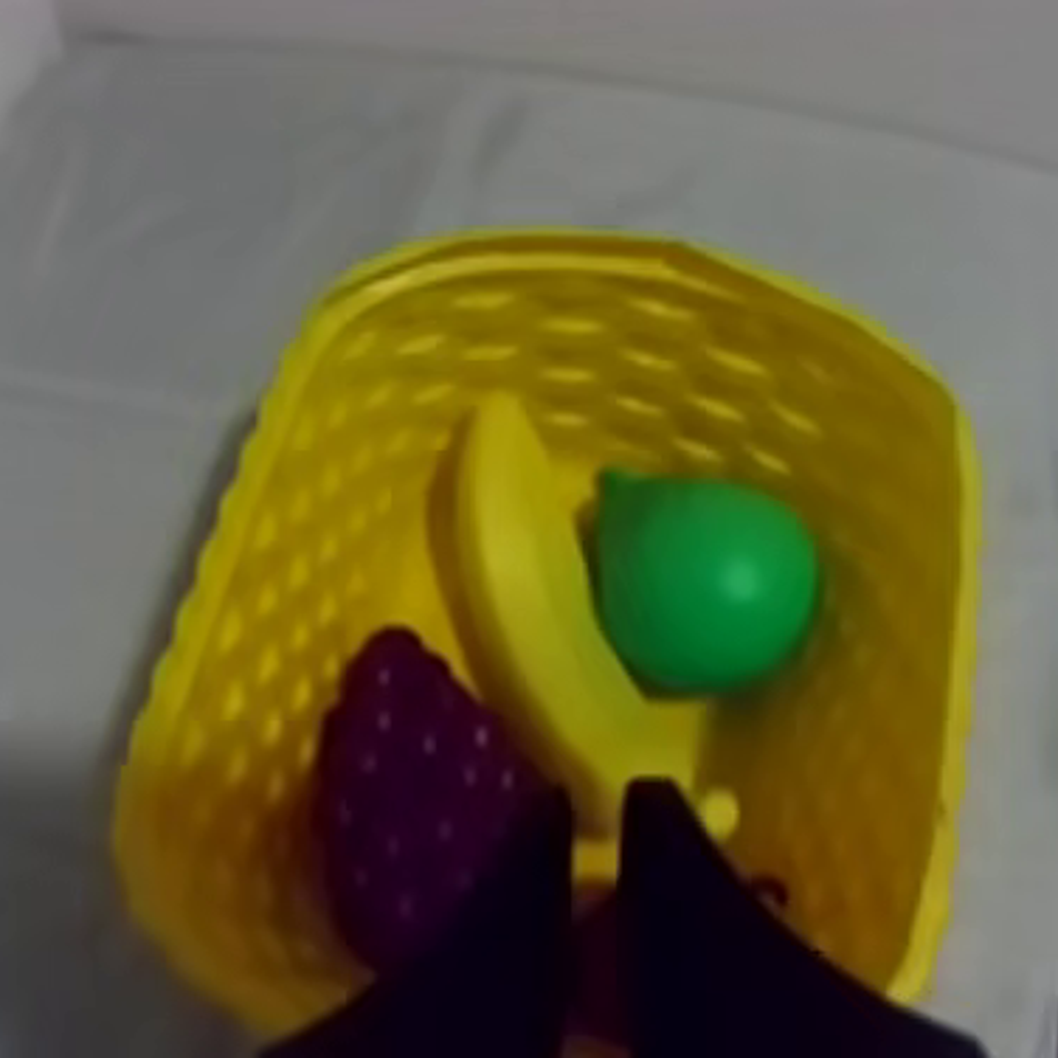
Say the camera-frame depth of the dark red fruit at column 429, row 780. 304 mm
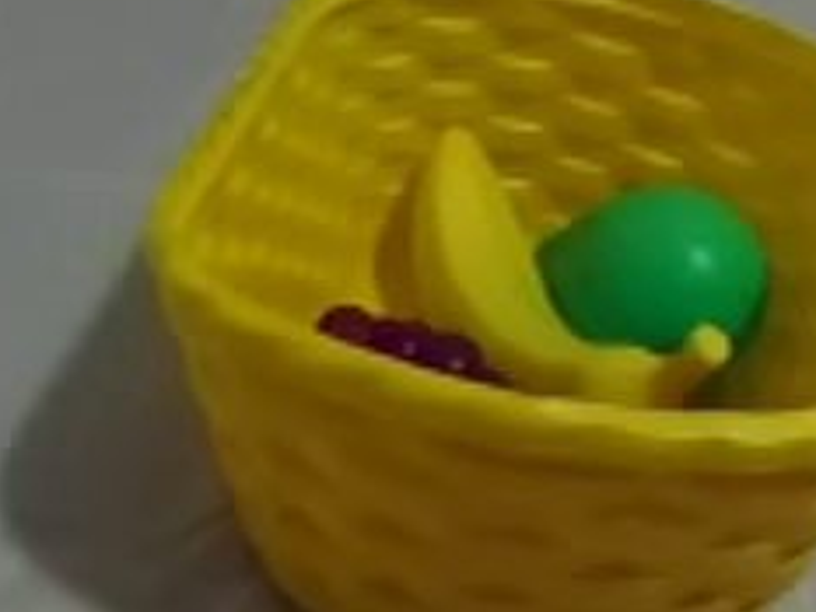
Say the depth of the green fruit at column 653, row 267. 412 mm
